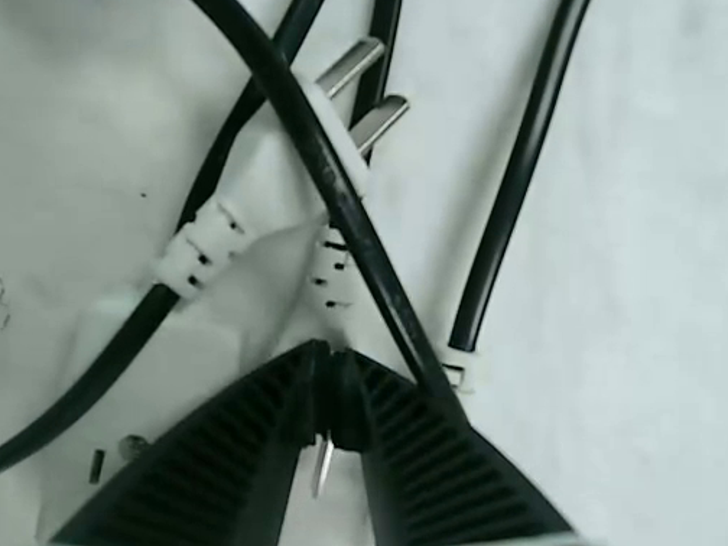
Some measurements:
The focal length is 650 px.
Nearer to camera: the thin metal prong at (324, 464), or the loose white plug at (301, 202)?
the loose white plug
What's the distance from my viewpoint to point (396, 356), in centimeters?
roughly 13.1 cm
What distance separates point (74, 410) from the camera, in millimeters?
roughly 118 mm
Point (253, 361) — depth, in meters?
roughly 0.128 m
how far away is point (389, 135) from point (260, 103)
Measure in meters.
roughly 0.024 m
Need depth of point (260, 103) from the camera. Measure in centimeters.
roughly 11.9 cm
